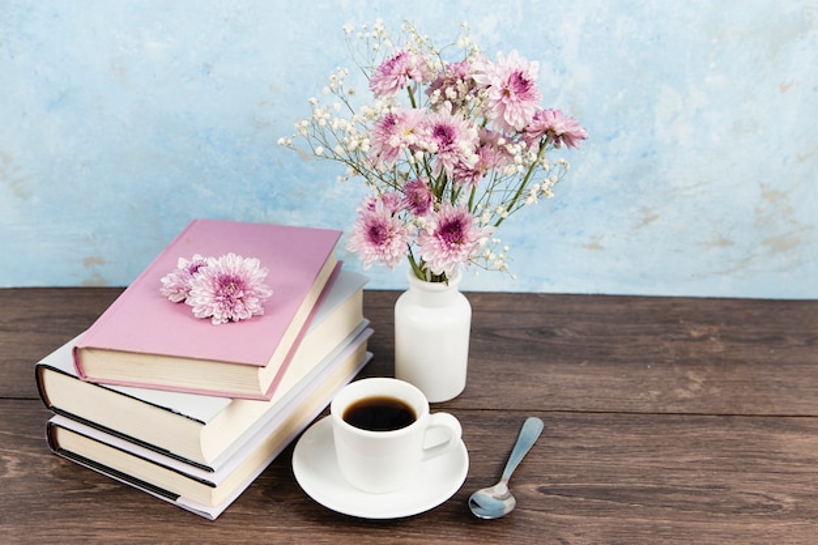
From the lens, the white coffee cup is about 0.86 m away.
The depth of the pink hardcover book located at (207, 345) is 0.87 m.
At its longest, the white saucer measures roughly 0.12 m.
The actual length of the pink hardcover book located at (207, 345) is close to 0.20 m.
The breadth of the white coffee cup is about 0.08 m.
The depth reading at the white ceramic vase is 0.97 m.
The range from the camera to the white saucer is 0.87 m.
